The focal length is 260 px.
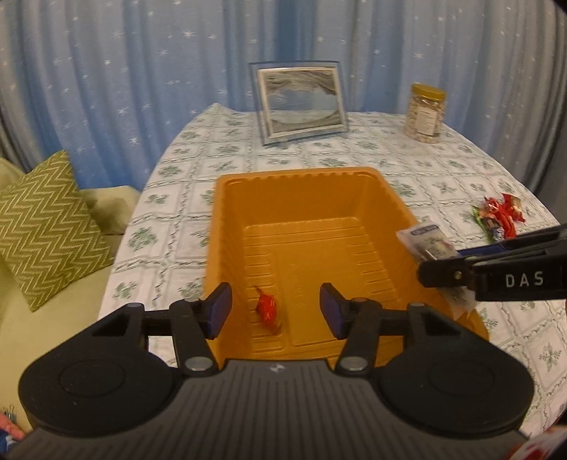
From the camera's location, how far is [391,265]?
27.8 cm

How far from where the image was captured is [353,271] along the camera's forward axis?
0.288 meters

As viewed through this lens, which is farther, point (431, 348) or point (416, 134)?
point (416, 134)

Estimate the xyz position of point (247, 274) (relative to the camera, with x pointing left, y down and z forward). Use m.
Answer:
(0.032, 0.056, 0.289)

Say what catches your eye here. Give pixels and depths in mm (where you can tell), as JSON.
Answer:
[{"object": "green zigzag cushion", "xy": [46, 226]}, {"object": "orange plastic tray", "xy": [301, 175], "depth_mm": 327}, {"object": "red wrapped candy", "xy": [268, 308], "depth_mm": 233}]

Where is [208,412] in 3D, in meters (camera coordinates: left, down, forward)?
(0.014, 0.039, 0.043)

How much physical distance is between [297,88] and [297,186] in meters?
0.290

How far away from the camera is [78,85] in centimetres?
64.1

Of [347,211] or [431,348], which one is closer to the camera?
[431,348]

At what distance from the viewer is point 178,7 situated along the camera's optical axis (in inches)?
20.83

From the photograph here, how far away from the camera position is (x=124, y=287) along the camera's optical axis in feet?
0.886

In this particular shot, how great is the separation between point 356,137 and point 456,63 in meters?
0.662

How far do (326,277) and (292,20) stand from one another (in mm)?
767

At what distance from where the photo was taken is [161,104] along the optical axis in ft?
2.401

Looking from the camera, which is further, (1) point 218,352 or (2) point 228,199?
(2) point 228,199

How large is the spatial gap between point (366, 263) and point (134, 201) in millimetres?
770

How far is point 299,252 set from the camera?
1.027 feet

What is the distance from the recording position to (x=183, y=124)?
784 mm
